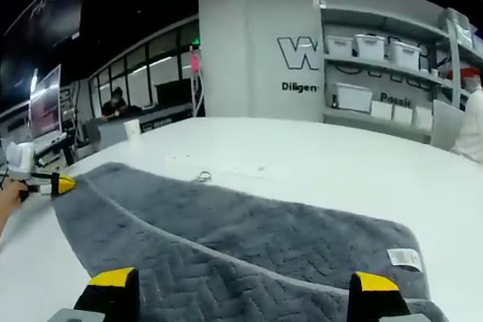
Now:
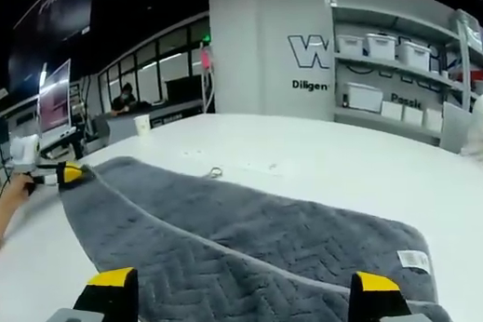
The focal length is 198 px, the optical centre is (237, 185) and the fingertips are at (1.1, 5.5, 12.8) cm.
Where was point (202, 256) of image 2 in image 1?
[191, 260]
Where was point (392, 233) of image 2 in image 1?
[381, 231]
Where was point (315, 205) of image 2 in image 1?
[303, 206]
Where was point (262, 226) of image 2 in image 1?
[250, 229]
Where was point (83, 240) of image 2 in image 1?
[75, 246]
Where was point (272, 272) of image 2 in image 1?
[260, 274]
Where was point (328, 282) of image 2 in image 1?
[316, 282]
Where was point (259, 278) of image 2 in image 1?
[247, 280]
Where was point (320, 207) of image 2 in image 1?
[308, 209]
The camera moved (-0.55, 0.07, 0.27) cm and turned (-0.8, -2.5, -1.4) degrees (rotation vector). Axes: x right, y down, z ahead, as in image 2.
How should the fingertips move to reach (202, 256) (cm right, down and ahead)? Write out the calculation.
In image 1: (191, 260)
Lens distortion: small
Without the rotation = (191, 260) rotated by (0.8, 2.5, 1.4) degrees = (198, 255)
Parallax in x = 198 - 202 = -4 px, too small to triangulate
Estimated depth: about 18.9 cm
Right of the camera: about -3.6 cm
Down from the camera: about 7.2 cm
From the fingertips = (right, down, depth) - fingertips = (-3.6, 7.2, 18.9) - (1.1, 5.5, 12.8) = (-4.7, 1.7, 6.1) cm
Between the fingers? no
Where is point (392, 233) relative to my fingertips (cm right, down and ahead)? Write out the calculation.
In image 1: (381, 231)
Lens distortion: too large to triangulate
Estimated depth: about 18.3 cm
Right of the camera: about 19.0 cm
Down from the camera: about 5.9 cm
From the fingertips = (right, down, depth) - fingertips = (19.0, 5.9, 18.3) - (1.1, 5.5, 12.8) = (17.9, 0.4, 5.5) cm
Between the fingers? no
